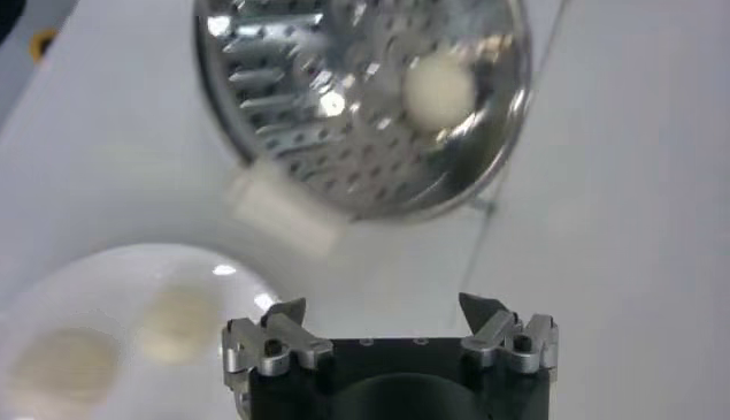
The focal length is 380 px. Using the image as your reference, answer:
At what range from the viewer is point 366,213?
1.020 feet

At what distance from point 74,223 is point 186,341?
0.557ft

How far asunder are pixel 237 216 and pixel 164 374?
19.2 centimetres

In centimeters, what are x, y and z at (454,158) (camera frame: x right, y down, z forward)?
(8.8, -5.1, 37.4)

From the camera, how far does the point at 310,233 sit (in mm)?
299

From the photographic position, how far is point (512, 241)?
2.058 feet

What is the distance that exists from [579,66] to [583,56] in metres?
0.021

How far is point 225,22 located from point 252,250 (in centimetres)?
25.9

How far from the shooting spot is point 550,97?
0.633 meters

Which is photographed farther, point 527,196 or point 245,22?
point 527,196

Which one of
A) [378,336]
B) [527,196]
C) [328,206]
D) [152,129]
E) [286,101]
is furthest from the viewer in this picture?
[527,196]

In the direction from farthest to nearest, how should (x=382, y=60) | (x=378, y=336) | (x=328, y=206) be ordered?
1. (x=378, y=336)
2. (x=382, y=60)
3. (x=328, y=206)

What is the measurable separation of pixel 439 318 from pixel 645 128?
1.791 feet

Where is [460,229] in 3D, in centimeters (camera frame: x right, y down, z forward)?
(15.1, 3.1, 60.1)

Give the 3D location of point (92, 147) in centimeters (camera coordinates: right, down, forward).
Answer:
(-28.4, -6.4, 39.7)

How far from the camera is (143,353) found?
0.412m

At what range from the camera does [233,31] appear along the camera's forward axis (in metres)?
0.309

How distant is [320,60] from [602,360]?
727 mm

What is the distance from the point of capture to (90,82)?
1.298 feet

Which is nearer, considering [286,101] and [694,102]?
[286,101]

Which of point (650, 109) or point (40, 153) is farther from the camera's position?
point (650, 109)

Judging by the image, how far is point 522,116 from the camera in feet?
1.157

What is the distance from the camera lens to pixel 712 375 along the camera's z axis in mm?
809
